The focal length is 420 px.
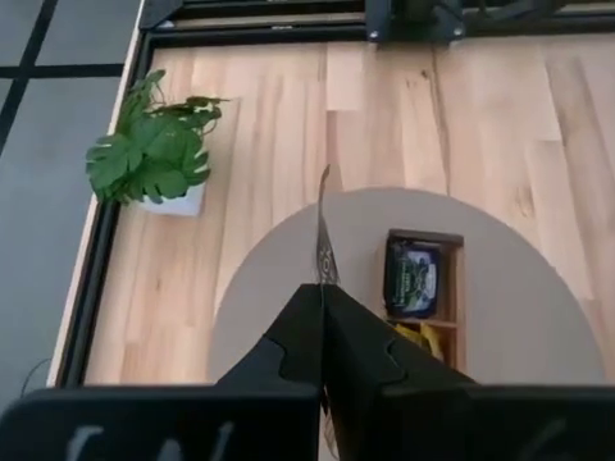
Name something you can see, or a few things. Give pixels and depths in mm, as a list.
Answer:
- small potted plant [154, 153]: 368 mm

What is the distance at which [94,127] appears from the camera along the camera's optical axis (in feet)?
5.224

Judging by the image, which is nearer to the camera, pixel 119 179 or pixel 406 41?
pixel 119 179

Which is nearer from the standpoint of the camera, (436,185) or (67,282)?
(436,185)

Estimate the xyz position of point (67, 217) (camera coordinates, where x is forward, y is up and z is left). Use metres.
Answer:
(1.440, 0.049, 0.868)

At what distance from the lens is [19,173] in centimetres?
152.0

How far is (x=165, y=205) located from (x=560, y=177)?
446mm

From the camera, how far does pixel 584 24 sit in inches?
21.87

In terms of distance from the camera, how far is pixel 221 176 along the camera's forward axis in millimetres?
503

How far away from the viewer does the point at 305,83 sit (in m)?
0.551

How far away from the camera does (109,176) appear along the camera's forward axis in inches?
14.18

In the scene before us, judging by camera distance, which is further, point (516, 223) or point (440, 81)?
point (440, 81)

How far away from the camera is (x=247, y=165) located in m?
0.506

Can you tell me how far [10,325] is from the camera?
1.291 metres

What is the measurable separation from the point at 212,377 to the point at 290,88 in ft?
1.212

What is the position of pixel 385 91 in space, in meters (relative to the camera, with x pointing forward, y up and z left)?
(0.542, 0.179, -0.099)

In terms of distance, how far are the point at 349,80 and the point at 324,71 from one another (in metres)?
0.036

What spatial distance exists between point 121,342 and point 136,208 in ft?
0.524
